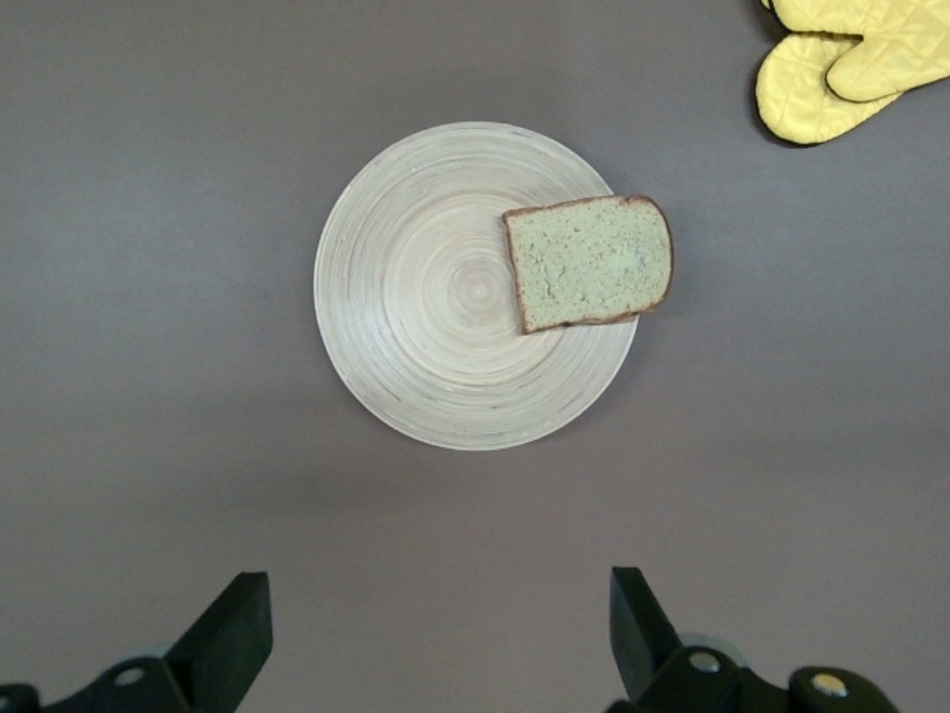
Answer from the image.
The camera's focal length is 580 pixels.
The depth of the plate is 21.9 in.
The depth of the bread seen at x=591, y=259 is 20.1 in.
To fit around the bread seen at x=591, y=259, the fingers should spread 5.5 in.
